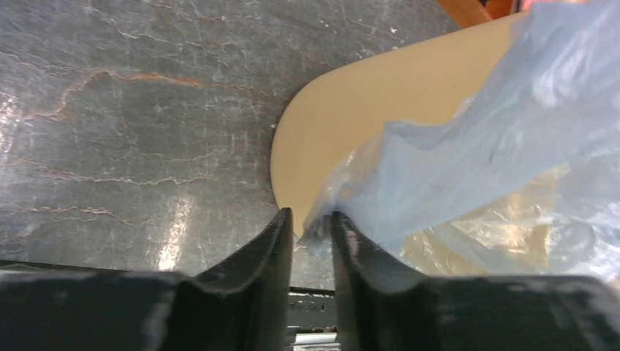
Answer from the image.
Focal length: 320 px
How far does the spot at pixel [240, 61] lie from the point of view of this shot? 29.2 centimetres
From the camera's point of view, is the spot at pixel [62, 297] or the spot at pixel [327, 80] farther away? The spot at pixel [327, 80]
Could you tell me how far apart the spot at pixel [121, 16] and the spot at pixel [62, 297] really are? 26.6 centimetres
Estimate the distance from the camera to the spot at pixel [316, 62]. 34.7 centimetres
I want to know how far the spot at pixel [269, 291] is from the camera. 8.1 centimetres
Give me the depth of the spot at pixel [121, 16]. 23.1 centimetres
Report the depth value at the spot at pixel [267, 156]. 32.1 centimetres
